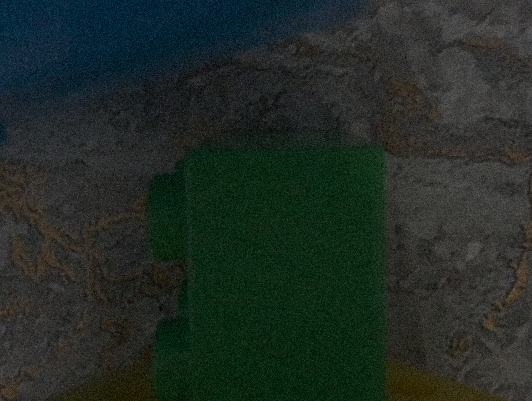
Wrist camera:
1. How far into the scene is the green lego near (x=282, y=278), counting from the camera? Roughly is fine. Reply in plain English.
In this image, the depth of the green lego near (x=282, y=278) is roughly 66 mm.
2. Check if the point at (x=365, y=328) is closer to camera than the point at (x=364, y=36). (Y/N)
Y.
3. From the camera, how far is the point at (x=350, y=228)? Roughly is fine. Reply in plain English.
Along the camera's viewing axis, the point at (x=350, y=228) is 65 mm out.
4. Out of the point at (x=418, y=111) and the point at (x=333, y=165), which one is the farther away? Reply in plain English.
Comparing the point at (x=418, y=111) with the point at (x=333, y=165), the object at greater depth is the point at (x=418, y=111).
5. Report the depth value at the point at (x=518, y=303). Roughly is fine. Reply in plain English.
The camera is separated from the point at (x=518, y=303) by 96 mm.
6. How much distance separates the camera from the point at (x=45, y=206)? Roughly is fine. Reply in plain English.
The range from the camera to the point at (x=45, y=206) is 96 mm.
